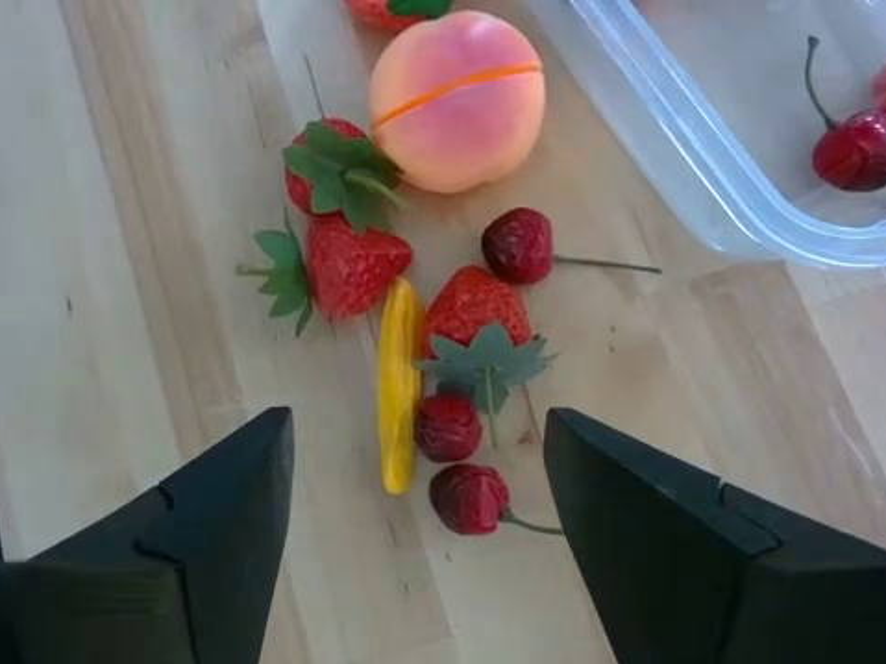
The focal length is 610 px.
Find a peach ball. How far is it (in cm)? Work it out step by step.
Location: (457, 98)
Endpoints: (372, 130), (542, 73)
Apparent span = √((542 - 372)² + (130 - 73)²) = 179 px
Actual span ≈ 5.1 cm
Distance = focal length × actual span / apparent span = 610 × 5.1 / 179 = 17.4 cm
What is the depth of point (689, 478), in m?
0.077
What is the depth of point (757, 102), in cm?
19.4
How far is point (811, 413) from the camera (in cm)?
17.7
